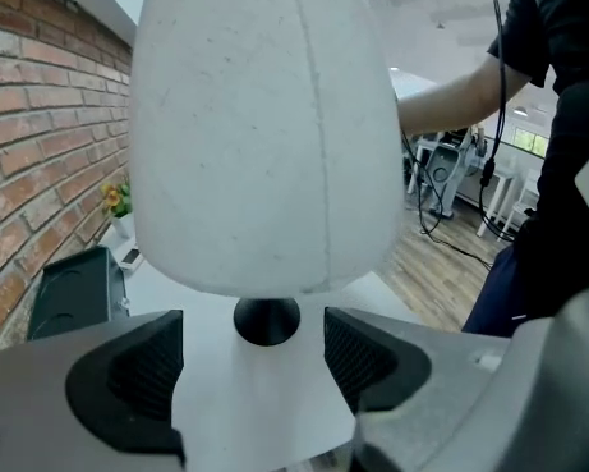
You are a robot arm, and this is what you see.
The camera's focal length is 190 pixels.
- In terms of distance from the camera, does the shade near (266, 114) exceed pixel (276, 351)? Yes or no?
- no
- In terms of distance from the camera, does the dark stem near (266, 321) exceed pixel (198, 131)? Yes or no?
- yes
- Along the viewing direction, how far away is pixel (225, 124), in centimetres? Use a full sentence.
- In camera coordinates, pixel (225, 124) has a depth of 6.0 cm.
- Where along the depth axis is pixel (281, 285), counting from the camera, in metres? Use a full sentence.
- The z-distance from the camera to pixel (281, 285) is 0.085 m.
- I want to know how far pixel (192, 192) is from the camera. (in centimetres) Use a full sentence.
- The camera is separated from pixel (192, 192) by 6.8 cm.
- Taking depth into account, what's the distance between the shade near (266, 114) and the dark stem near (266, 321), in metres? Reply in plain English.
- Straight-line distance, the shade near (266, 114) to the dark stem near (266, 321): 0.260 m.
